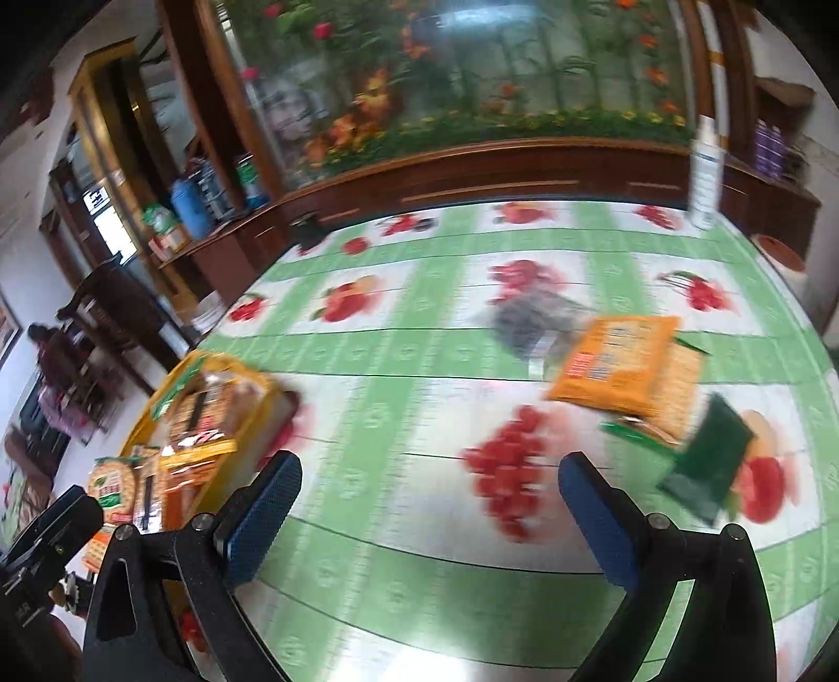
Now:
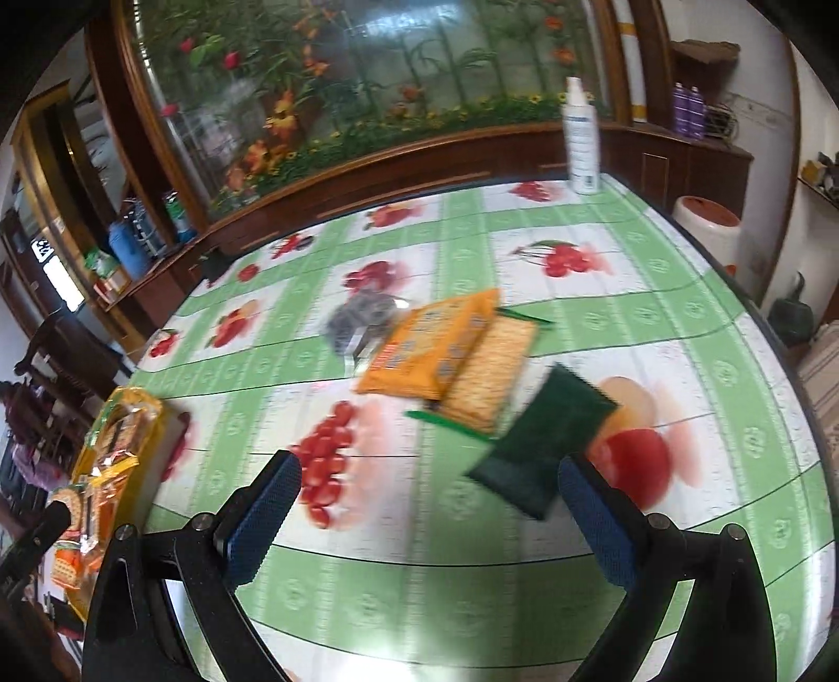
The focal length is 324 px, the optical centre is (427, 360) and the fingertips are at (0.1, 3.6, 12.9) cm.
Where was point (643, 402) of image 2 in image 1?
[769, 434]
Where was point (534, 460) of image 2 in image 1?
[707, 477]
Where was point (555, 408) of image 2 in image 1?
[719, 433]
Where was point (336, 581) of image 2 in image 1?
[534, 598]
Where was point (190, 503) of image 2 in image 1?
[309, 504]
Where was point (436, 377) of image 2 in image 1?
[647, 396]
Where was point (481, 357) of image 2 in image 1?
[666, 378]
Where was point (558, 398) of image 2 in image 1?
[722, 425]
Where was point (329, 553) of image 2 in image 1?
[526, 569]
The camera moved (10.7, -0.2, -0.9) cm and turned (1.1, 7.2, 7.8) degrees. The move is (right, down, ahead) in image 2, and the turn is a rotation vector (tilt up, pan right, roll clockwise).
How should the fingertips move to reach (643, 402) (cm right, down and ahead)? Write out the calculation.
In image 1: (769, 434)
Lens distortion: too large to triangulate
Depth by eye ≈ 17.0 cm
Right of the camera ≈ 13.6 cm
Down from the camera ≈ 2.6 cm
Offset = (right, down, depth) - fingertips = (13.6, 2.6, 17.0) - (0.1, 3.6, 12.9) = (13.5, -1.0, 4.1) cm
Between the fingers? no
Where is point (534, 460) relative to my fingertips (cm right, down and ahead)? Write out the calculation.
In image 1: (707, 477)
Lens distortion: too large to triangulate
Depth by eye ≈ 16.2 cm
Right of the camera ≈ 5.7 cm
Down from the camera ≈ 5.4 cm
Offset = (right, down, depth) - fingertips = (5.7, 5.4, 16.2) - (0.1, 3.6, 12.9) = (5.6, 1.8, 3.3) cm
Between the fingers? no
